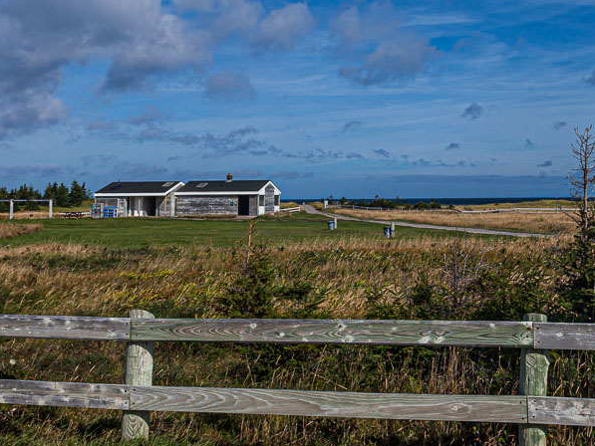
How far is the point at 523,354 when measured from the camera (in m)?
6.39

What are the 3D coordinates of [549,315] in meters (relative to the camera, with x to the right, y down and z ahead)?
(2.76, 1.00, 8.60)

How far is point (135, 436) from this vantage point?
7.39 meters

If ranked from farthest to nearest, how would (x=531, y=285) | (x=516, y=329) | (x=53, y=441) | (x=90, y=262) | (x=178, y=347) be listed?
(x=90, y=262)
(x=178, y=347)
(x=531, y=285)
(x=53, y=441)
(x=516, y=329)

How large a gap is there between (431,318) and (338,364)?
4.95 feet

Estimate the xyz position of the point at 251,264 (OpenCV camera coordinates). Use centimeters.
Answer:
(-55, 51, 1065)

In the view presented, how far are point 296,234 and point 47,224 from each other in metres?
22.7

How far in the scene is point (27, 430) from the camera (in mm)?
8006

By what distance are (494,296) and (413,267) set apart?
11.1 meters

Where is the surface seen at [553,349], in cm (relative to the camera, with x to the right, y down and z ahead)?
(212, 104, 654)

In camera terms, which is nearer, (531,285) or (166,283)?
(531,285)

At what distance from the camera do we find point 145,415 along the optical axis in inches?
296

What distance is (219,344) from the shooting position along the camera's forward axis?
36.1 feet

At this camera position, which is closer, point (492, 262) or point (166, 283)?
point (492, 262)

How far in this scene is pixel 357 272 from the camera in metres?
20.1

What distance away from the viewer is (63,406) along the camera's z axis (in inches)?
317

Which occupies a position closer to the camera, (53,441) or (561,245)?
(53,441)

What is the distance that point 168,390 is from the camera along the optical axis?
287 inches

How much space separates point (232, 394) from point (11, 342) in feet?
17.3

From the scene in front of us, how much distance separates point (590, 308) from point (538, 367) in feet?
6.81

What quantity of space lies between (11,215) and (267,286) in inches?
2515

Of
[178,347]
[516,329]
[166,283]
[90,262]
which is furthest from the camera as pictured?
[90,262]

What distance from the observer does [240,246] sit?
2942 centimetres
